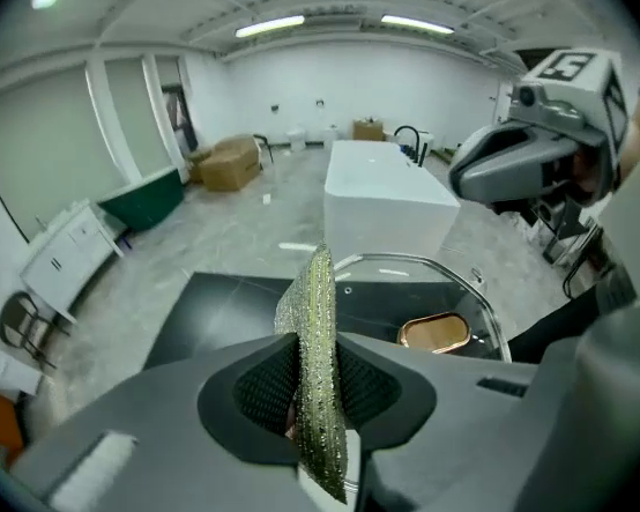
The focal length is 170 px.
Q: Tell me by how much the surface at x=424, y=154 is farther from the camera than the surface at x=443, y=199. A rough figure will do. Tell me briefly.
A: by 27 centimetres
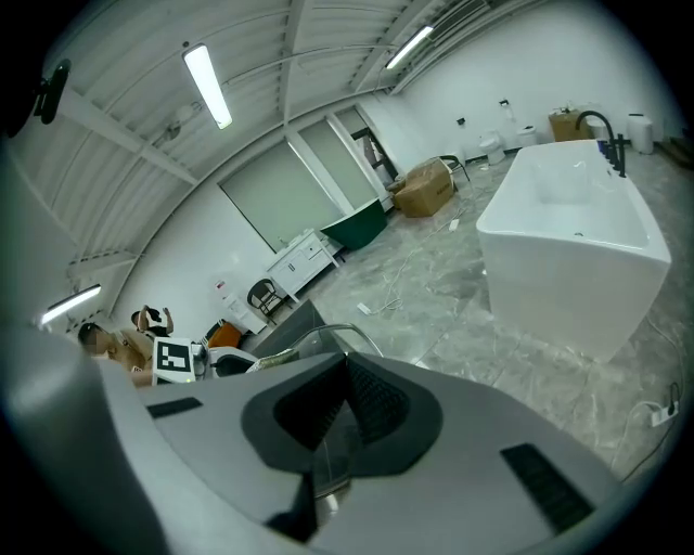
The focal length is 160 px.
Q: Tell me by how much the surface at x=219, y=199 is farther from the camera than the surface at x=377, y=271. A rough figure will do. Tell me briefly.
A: by 42 centimetres
